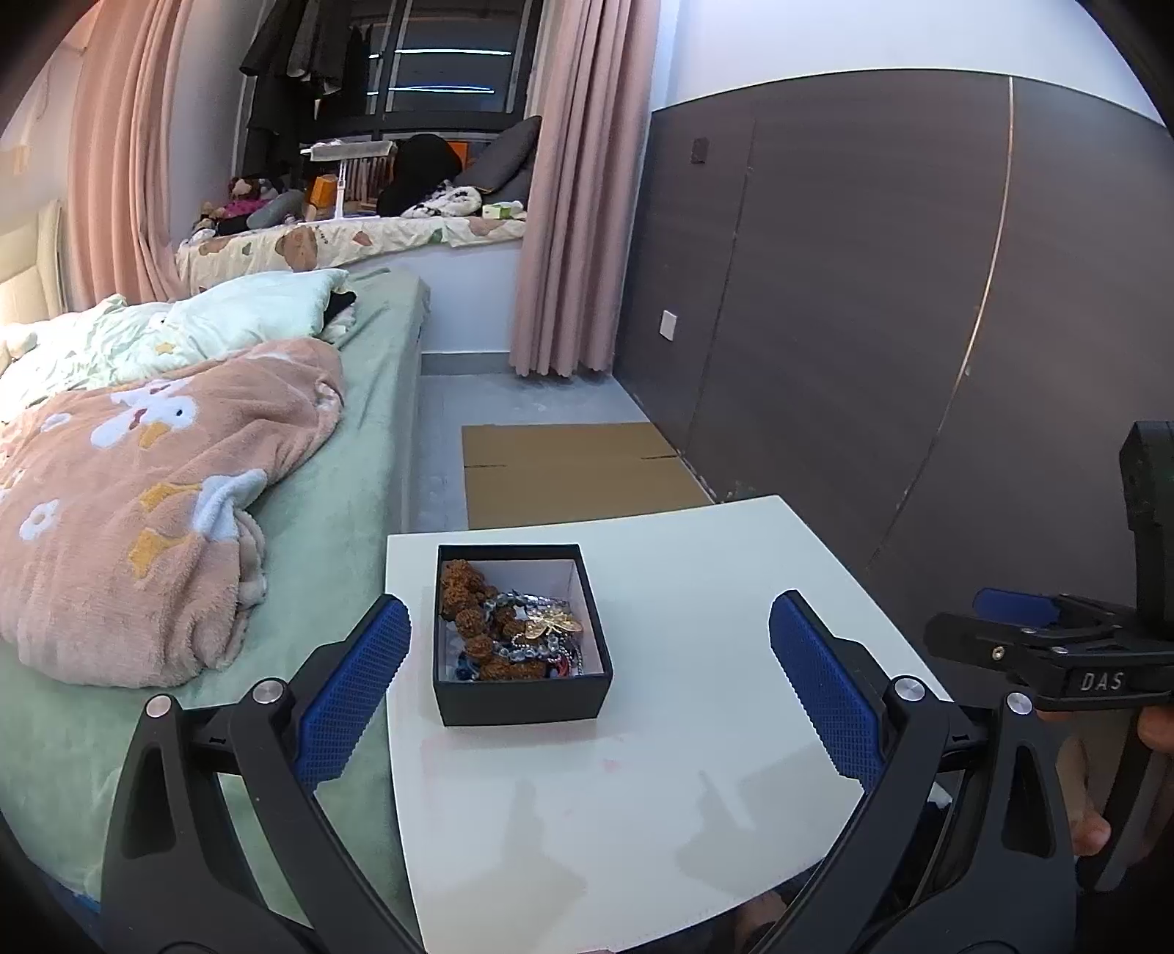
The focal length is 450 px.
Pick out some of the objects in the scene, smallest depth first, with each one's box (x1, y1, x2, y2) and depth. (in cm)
1. black box: [433, 545, 613, 726], 33.7 cm
2. pink curtain: [511, 0, 659, 376], 119.9 cm
3. brown cardboard sheet: [462, 423, 711, 529], 127.6 cm
4. gray pillow: [246, 190, 305, 230], 150.7 cm
5. gray pillow: [483, 168, 533, 208], 157.7 cm
6. gray pillow: [453, 116, 541, 193], 158.0 cm

